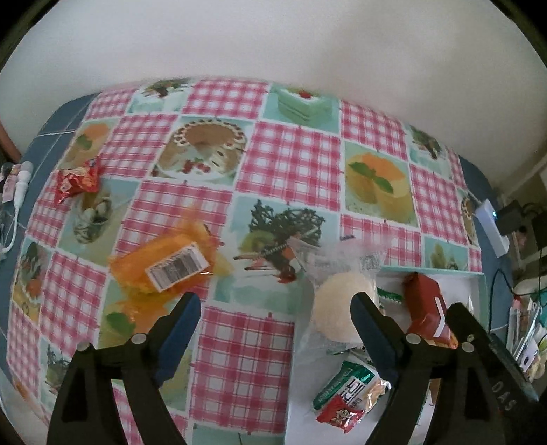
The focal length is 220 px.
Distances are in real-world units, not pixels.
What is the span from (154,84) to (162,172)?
22.2 cm

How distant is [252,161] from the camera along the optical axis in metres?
0.257

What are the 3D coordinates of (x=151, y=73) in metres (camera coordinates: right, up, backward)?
(-0.253, 0.317, -0.314)

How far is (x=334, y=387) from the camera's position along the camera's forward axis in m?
0.137

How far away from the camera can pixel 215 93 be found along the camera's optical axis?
29.1 cm

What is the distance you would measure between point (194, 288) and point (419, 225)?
0.940ft

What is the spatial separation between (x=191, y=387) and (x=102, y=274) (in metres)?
0.155

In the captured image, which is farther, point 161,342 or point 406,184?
point 406,184

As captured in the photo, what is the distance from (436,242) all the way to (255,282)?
0.251m

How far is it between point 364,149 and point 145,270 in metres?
0.309

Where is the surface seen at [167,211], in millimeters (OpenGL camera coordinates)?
(-119, 14, -220)

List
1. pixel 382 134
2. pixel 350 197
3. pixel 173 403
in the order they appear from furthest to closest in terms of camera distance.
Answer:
pixel 382 134
pixel 350 197
pixel 173 403

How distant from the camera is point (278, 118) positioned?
0.287 meters

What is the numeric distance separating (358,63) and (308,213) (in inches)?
11.15

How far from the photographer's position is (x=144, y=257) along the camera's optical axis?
0.157 meters

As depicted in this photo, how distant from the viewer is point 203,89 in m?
0.292

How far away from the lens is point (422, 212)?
25.7cm

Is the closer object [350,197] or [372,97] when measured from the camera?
[350,197]

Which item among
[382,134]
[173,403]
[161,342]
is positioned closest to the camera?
[161,342]

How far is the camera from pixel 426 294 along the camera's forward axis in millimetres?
170

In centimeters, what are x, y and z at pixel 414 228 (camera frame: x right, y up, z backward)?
(18.8, -0.6, -24.2)

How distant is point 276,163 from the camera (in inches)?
10.21
